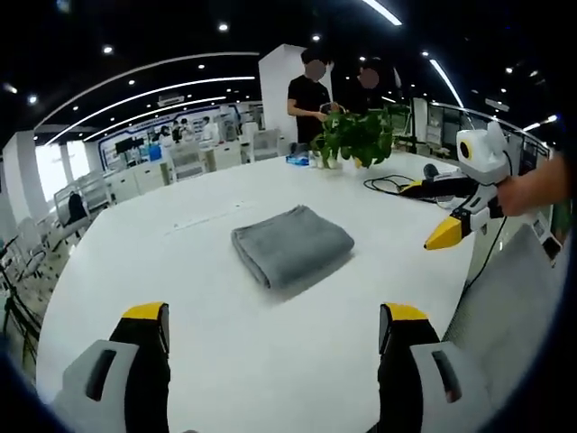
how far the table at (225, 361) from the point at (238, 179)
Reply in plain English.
Estimated: 0.772 m.
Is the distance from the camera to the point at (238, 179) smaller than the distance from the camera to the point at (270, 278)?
No.
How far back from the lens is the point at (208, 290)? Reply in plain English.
About 0.291 m.
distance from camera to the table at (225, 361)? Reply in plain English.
The camera is 0.180 m from the table at (225, 361).
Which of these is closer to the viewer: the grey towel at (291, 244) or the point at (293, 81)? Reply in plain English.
The grey towel at (291, 244) is closest.
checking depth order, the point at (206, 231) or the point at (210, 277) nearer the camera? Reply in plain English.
The point at (210, 277), it seems.
